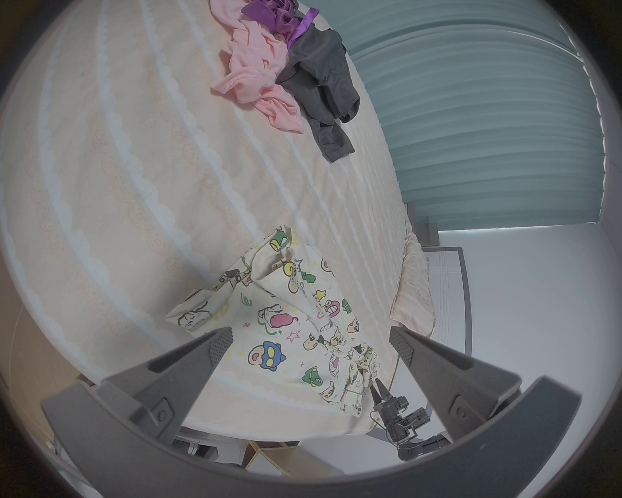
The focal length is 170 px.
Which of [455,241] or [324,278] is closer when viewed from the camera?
[324,278]

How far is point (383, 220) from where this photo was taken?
0.66m

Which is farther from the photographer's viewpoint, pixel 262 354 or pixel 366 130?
pixel 366 130

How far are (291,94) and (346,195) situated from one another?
25.5cm

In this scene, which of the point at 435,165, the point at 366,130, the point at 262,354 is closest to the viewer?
the point at 262,354

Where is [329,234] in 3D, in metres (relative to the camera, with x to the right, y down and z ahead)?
(0.039, -0.030, 0.332)

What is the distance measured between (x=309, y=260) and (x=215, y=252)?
5.57 inches

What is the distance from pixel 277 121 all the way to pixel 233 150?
10.2 centimetres

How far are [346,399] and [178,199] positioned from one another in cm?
51.2

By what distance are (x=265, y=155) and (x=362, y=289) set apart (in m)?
0.40

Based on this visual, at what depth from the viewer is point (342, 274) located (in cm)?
36.6

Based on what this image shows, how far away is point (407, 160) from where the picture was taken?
121.8 centimetres

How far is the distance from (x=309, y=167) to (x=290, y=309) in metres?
0.25

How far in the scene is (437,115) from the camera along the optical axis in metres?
0.85

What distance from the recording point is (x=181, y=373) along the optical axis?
4.5cm

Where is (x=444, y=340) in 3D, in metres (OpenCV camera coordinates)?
(0.807, 0.548, 0.762)

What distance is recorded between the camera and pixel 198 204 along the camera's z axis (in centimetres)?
15.0

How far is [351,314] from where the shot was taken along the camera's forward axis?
14.49 inches

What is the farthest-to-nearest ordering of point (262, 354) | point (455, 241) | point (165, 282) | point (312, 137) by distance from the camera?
1. point (455, 241)
2. point (312, 137)
3. point (262, 354)
4. point (165, 282)

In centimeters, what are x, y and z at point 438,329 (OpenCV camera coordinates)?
(80.6, 50.3, 83.2)

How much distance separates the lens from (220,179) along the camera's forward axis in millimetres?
168

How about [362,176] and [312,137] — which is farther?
[362,176]

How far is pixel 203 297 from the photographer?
12.8 cm
